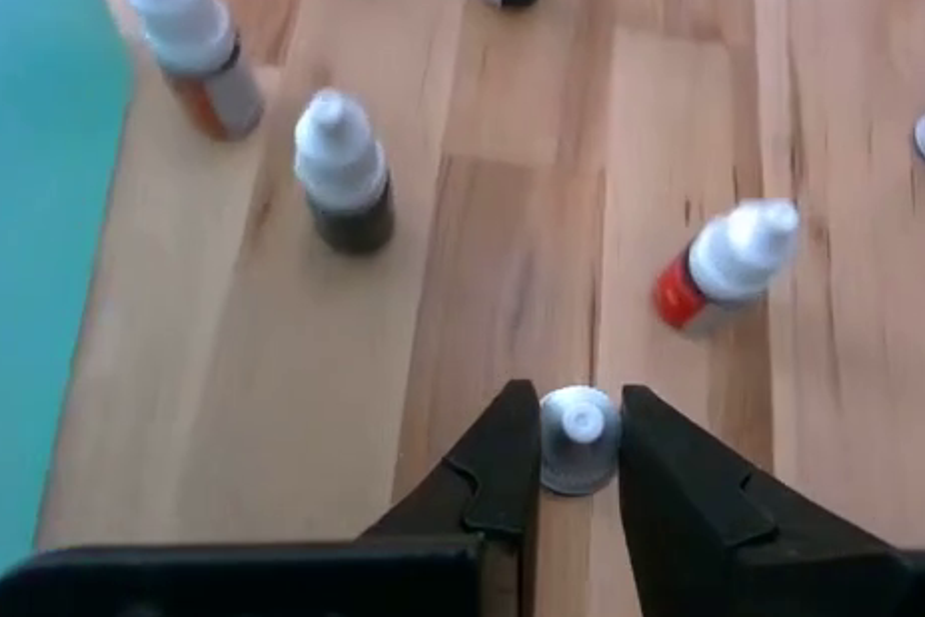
Q1. Distance of the white-capped bottle at (718, 274) from the lens, in centimeters?
A1. Approx. 13cm.

Q2. Find the true width of the white-capped bottle at (718, 274). Answer in centimeters.
A2. Approx. 2cm.

Q3. What depth would a depth sensor at the camera report for the dark food coloring bottle at (340, 162), in centimeters?
A3. Approx. 12cm.

